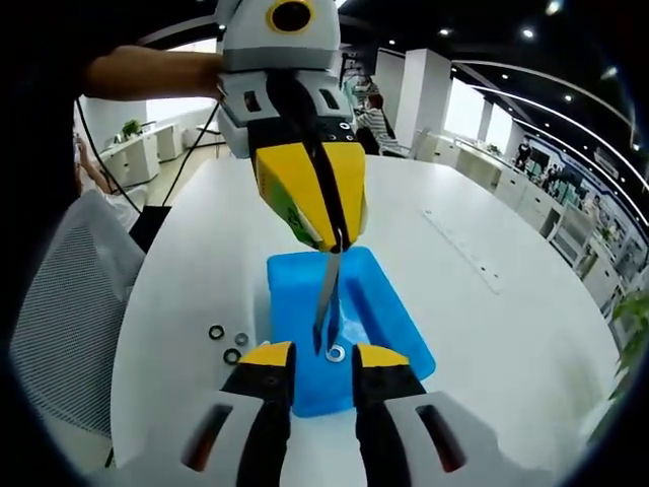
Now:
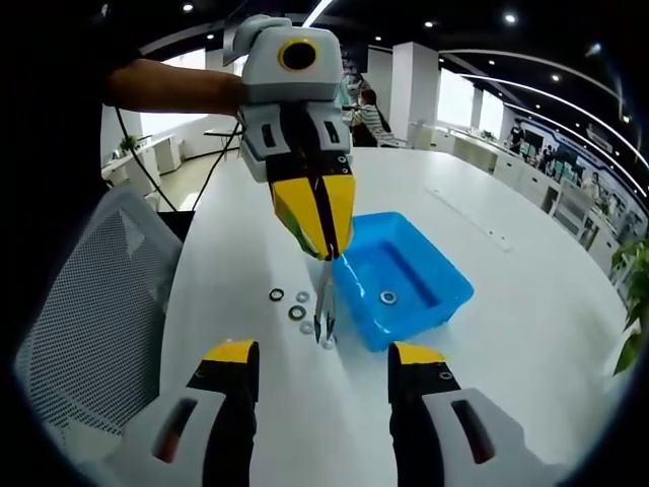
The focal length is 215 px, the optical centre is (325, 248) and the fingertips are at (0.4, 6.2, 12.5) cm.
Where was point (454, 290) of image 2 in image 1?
[413, 355]
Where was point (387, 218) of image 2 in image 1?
[354, 254]
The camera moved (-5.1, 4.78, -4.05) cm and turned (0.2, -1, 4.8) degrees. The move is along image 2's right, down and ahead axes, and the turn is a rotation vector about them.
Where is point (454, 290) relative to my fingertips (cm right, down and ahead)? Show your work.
Same point in image 1: (413, 355)
Lens distortion: too large to triangulate
Estimated depth: about 20.6 cm
Right of the camera: about 14.4 cm
Down from the camera: about 4.8 cm
Offset = (right, down, depth) - fingertips = (14.4, 4.8, 20.6) - (0.4, 6.2, 12.5) = (14.0, -1.4, 8.1) cm
Would the fingertips close on that exact spot? no
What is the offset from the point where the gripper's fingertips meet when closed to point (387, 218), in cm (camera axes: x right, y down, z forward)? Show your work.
Same point in image 1: (354, 254)
Lens distortion: small
With the camera's turn undone = (354, 254) rotated by (-0.2, 1, -4.8) degrees = (358, 252)
Parallax in y = 252 - 218 = 34 px
Pixels from centre = 252 - 248 = 4 px
Depth = (focal length * move down - pixels from centre * move ahead) / parallax = (215 * 4.78 - 4 * (-4.05)) / 34 = (1027.7 - (-16.2)) / 34 = 1043.9 / 34 = 30.7 cm
Right of the camera: about 9.2 cm
Down from the camera: about -4.4 cm
Offset = (right, down, depth) - fingertips = (9.2, -4.4, 30.7) - (0.4, 6.2, 12.5) = (8.8, -10.6, 18.2) cm
Would the fingertips close on that exact spot? no
